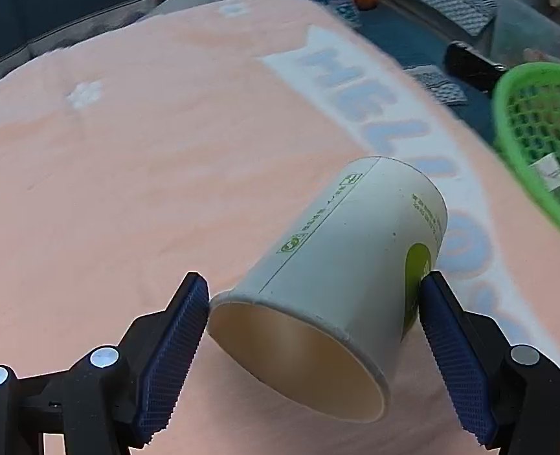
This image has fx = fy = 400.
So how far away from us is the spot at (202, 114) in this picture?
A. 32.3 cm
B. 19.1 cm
A
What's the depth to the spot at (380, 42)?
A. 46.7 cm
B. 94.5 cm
B
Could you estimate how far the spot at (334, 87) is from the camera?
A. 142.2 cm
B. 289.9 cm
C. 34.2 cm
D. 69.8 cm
C
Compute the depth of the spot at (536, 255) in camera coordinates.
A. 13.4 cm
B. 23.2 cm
B
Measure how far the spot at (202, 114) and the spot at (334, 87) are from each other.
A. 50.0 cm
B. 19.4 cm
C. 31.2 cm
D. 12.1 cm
D
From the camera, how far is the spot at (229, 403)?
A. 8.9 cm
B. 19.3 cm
B
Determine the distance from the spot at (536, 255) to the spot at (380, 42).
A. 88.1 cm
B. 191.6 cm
A
